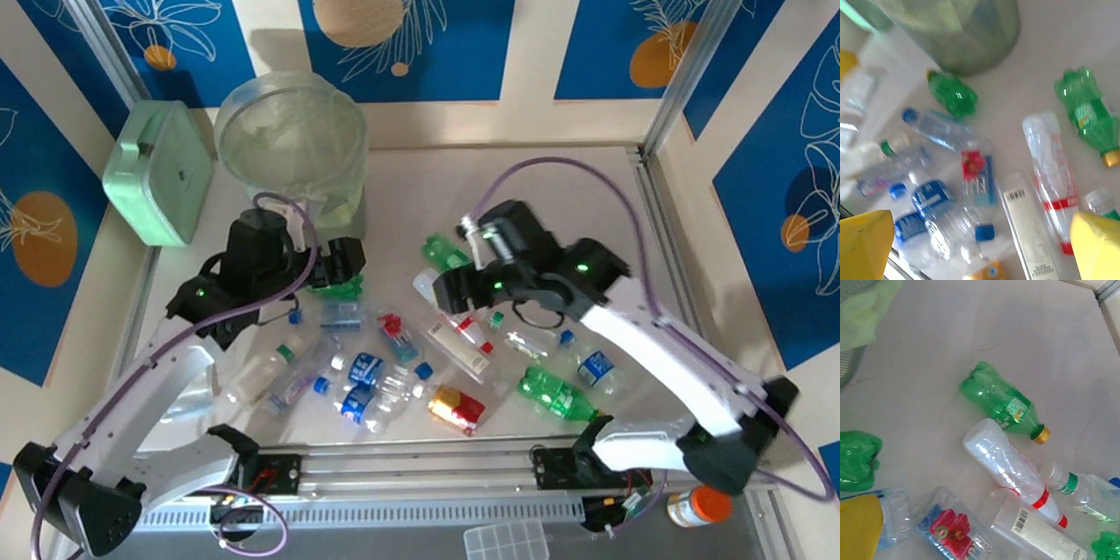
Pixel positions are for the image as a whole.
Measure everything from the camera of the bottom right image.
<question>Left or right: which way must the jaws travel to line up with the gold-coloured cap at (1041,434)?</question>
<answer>Right</answer>
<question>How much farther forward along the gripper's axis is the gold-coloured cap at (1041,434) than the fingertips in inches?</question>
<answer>11.3 inches</answer>
